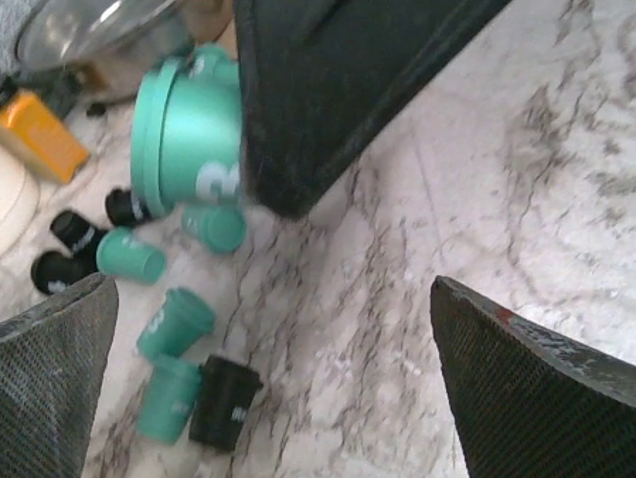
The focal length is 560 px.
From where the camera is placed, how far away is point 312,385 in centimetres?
30.0

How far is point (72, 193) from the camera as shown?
50.0 cm

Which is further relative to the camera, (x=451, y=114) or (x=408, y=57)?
(x=451, y=114)

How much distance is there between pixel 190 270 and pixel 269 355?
99mm

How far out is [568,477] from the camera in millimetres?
83

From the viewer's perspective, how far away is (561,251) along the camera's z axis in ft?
0.962

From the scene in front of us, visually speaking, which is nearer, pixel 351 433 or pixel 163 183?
pixel 163 183

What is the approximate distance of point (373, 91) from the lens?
0.110 meters

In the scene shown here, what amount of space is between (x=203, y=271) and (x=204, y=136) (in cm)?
27.1

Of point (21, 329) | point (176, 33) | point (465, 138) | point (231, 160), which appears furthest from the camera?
point (176, 33)

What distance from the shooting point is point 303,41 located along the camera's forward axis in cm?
10.6

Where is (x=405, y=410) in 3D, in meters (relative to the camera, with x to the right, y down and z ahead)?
(0.042, 0.083, 0.274)

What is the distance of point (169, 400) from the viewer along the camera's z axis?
0.968ft

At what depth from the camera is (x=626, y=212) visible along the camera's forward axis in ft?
0.963

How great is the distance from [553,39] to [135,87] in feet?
1.222

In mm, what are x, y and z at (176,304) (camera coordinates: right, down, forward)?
(-84, 38, 323)

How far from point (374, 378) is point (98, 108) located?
436 mm

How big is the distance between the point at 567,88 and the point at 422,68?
29.1cm

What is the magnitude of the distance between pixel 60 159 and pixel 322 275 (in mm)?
305

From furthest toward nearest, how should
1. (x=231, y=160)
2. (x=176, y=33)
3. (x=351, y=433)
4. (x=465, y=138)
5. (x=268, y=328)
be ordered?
(x=176, y=33), (x=465, y=138), (x=268, y=328), (x=351, y=433), (x=231, y=160)

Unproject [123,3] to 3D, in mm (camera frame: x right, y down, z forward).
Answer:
(-227, -275, 623)

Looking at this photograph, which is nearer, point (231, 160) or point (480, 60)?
point (231, 160)

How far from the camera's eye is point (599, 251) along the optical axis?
0.938 ft
